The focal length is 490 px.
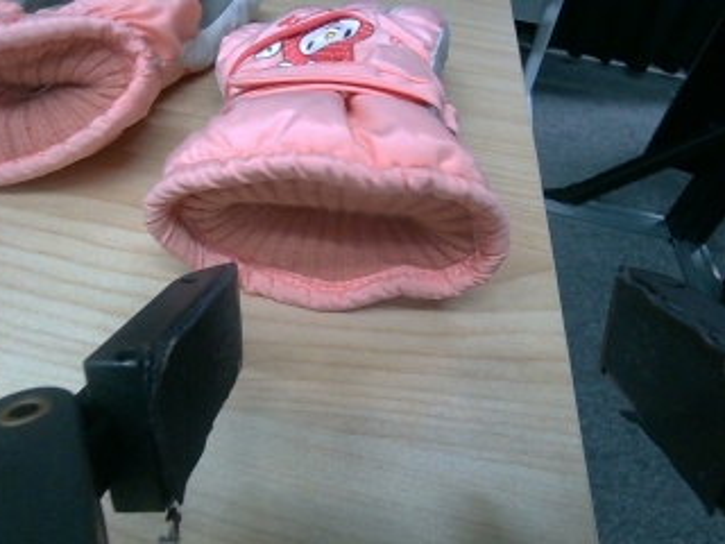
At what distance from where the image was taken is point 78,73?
16.7cm

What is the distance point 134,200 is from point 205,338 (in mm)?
122

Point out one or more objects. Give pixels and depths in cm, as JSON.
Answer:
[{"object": "grey palm", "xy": [16, 78], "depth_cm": 16.3}]

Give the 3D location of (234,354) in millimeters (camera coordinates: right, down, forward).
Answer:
(-24, 16, 94)

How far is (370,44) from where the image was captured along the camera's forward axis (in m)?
0.18

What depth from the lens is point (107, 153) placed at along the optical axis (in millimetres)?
198

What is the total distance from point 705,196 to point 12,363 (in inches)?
51.73

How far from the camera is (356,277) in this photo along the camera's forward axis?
0.15m

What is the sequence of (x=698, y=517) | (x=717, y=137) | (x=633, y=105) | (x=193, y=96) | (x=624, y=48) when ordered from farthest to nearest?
(x=624, y=48) → (x=633, y=105) → (x=717, y=137) → (x=698, y=517) → (x=193, y=96)

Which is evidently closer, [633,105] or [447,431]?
[447,431]

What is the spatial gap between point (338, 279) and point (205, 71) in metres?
0.17

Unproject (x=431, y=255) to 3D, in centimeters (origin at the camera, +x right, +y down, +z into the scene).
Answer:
(2.0, -0.5, 14.2)

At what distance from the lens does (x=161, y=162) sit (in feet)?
0.65

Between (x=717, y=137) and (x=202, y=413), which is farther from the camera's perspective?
(x=717, y=137)

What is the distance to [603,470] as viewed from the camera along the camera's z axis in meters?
0.77

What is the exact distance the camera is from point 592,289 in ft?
3.42

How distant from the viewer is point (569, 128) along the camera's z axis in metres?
1.52

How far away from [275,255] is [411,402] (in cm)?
5.8
